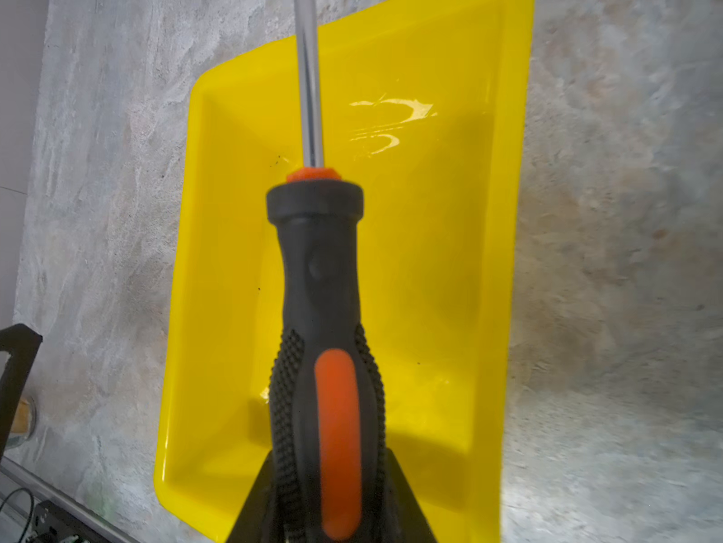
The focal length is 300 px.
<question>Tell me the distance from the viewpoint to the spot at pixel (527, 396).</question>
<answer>The spot at pixel (527, 396) sits about 17.3 cm away.</answer>
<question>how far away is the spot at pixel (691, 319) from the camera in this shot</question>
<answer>Roughly 15.4 cm.</answer>
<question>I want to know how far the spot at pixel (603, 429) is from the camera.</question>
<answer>About 16.0 cm.</answer>
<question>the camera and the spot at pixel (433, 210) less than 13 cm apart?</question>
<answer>no</answer>
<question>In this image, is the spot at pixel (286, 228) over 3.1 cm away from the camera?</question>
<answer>yes</answer>
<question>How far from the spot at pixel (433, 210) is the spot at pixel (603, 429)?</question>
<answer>13.8 cm</answer>
